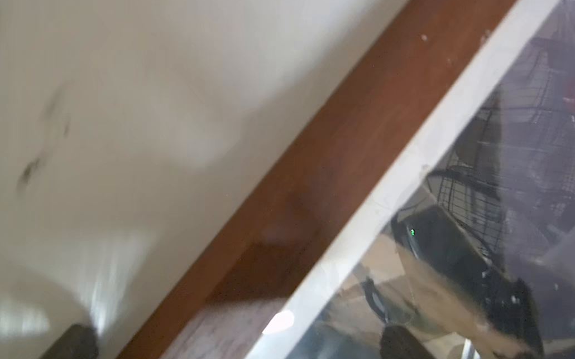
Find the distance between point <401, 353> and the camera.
Close to 0.092 m.
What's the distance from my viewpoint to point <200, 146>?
The depth is 0.096 m.
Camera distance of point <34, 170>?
Around 0.078 m.
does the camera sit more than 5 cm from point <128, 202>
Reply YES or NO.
YES
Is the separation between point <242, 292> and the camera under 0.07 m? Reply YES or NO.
NO
